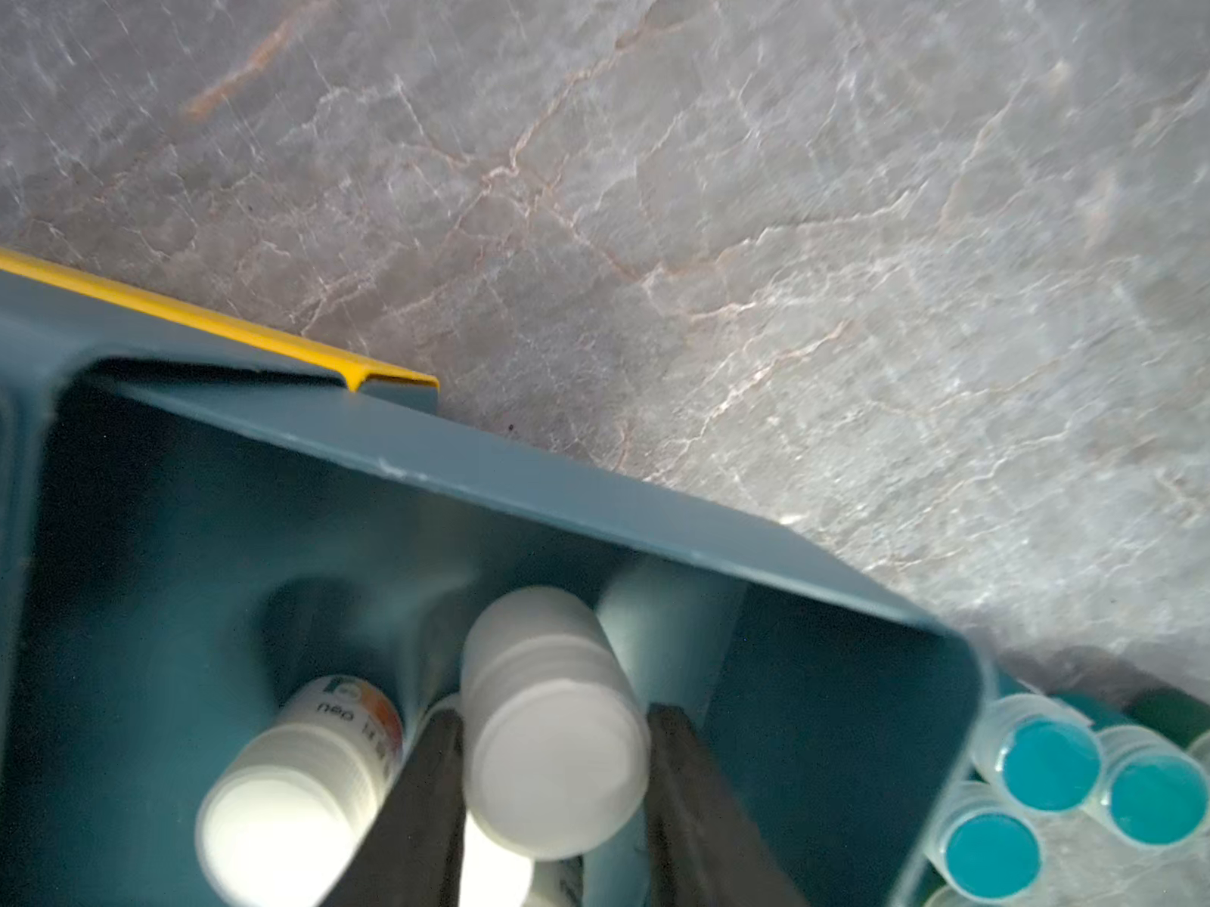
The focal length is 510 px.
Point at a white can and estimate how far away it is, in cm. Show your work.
Position in the image: (556, 738)
Opposite edges: (465, 726), (644, 719)
Span in pixels = sqrt((644 - 465)^2 + (726 - 719)^2) = 179 px
Actual span ≈ 2.9 cm
Distance from the camera = focal length * actual span / span in pixels = 510 * 2.9 / 179 = 8.3 cm
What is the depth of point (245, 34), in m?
0.201
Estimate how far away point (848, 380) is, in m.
0.190
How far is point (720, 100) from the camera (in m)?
0.186
